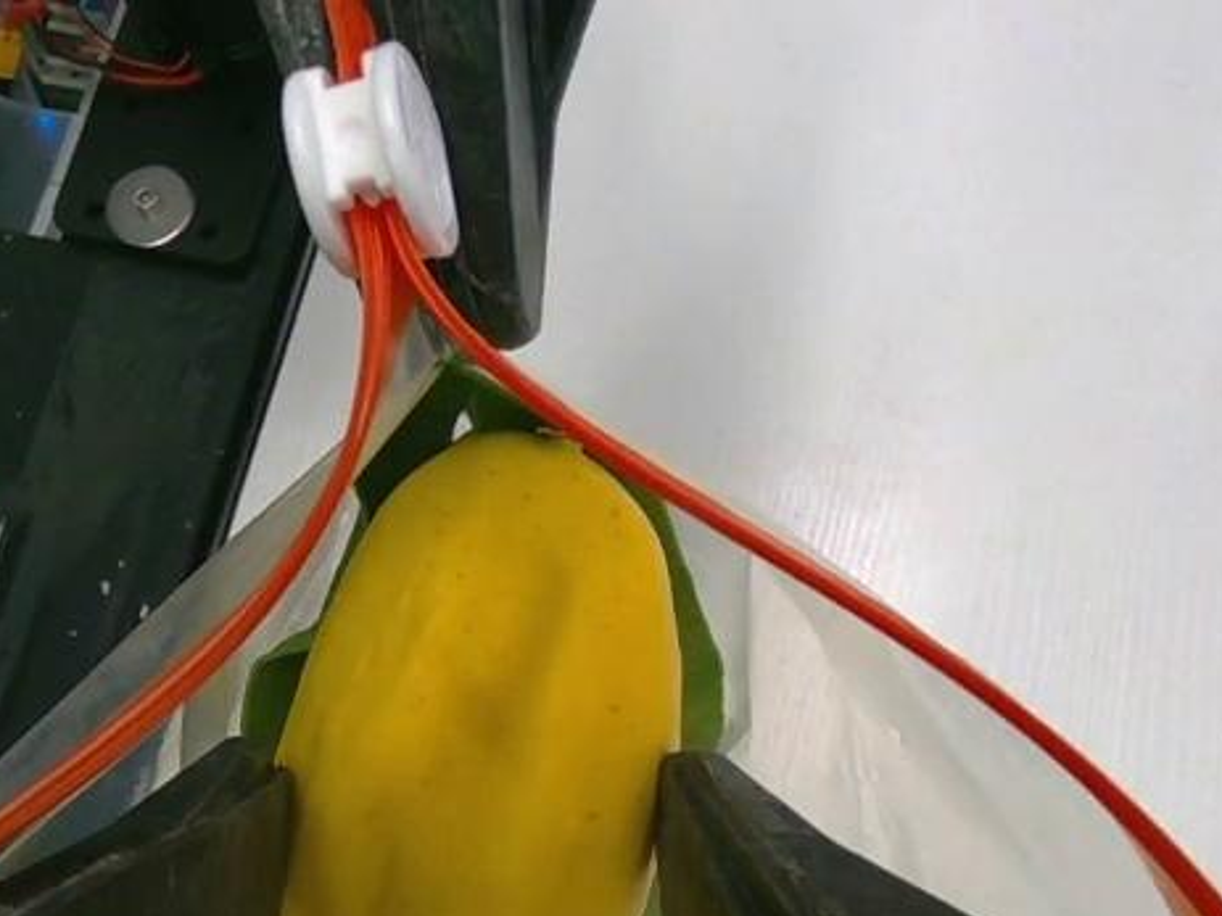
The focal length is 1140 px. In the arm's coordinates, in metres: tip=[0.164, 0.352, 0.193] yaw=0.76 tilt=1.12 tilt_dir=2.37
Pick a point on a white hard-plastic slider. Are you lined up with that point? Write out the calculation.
White hard-plastic slider: pixel (362, 133)
Spot straight below the gripper: (471, 767)
Error right in the image ≈ -0.005 m
Error up in the image ≈ 0.046 m
Image right, in the arm's axes = (cos(yaw), sin(yaw)) = (cos(0.76), sin(0.76)) = (0.725, 0.689)
Image up, in the arm's axes = (-sin(yaw), cos(yaw)) = (-0.689, 0.725)
Move = error right × image right + error up × image up = -0.005 × (0.725, 0.689) + 0.046 × (-0.689, 0.725) = (-0.035, 0.030) m
Goal = tip + move = (0.164, 0.352) + (-0.035, 0.030) = (0.129, 0.382) m
Length of the move = √((-0.035)² + 0.030²) = 0.046 m
Lined up (within 0.02 m)? 0.046 ≥ 0.02, so no
